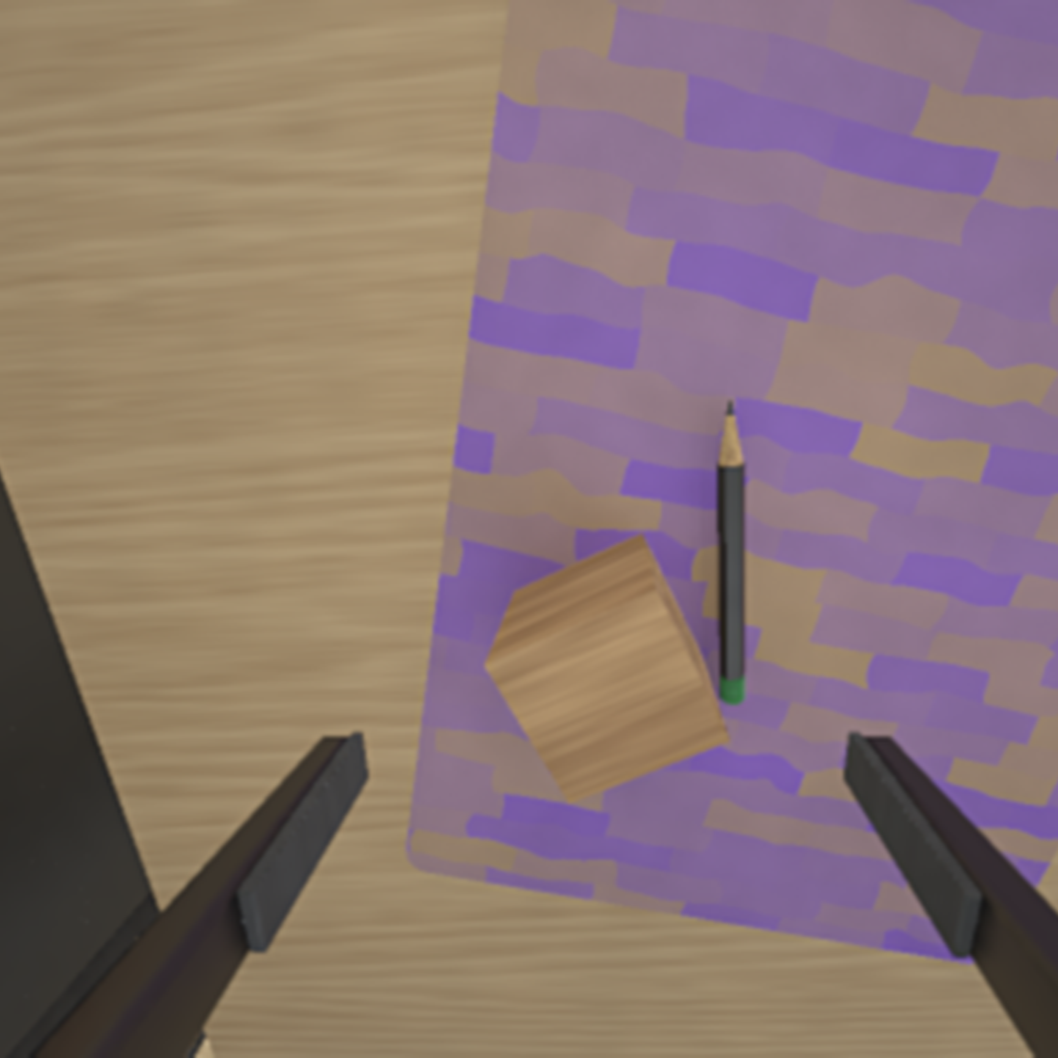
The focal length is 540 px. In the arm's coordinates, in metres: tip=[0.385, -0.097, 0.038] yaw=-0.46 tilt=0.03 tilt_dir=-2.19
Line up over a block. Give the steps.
Block: pixel (604, 670)
Going straight down, the gripper lands at: (603, 675)
Offset right in the picture: about 0.000 m
Offset up in the picture: about 0.001 m
Picture right, in the arm's axes = (cos(yaw), sin(yaw)) = (cos(-0.46), sin(-0.46)) = (0.896, -0.444)
Picture up, in the arm's axes = (-sin(yaw), cos(yaw)) = (0.444, 0.896)
Move = offset right * picture right + offset up * picture up = 0.000 * (0.896, -0.444) + 0.001 * (0.444, 0.896) = (0.000, 0.001) m
Target = tip + move = (0.385, -0.097) + (0.000, 0.001) = (0.385, -0.096) m
Length of the move = sqrt(0.000^2 + 0.001^2) = 0.001 m
Lined up already (within 0.02 m)? 0.001 < 0.02, so yes
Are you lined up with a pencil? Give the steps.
Pencil: pixel (731, 563)
Going straight down, the gripper lands at: (603, 675)
Offset right in the picture: about 0.042 m
Offset up in the picture: about 0.016 m
Picture right, in the arm's axes = (cos(yaw), sin(yaw)) = (cos(-0.46), sin(-0.46)) = (0.896, -0.444)
Picture up, in the arm's axes = (-sin(yaw), cos(yaw)) = (0.444, 0.896)
Move = offset right * picture right + offset up * picture up = 0.042 * (0.896, -0.444) + 0.016 * (0.444, 0.896) = (0.045, -0.004) m
Target = tip + move = (0.385, -0.097) + (0.045, -0.004) = (0.430, -0.101) m
Length of the move = sqrt(0.045^2 + (-0.004)^2) = 0.045 m
Lined up (within 0.02 m)? 0.045 >= 0.02, so no
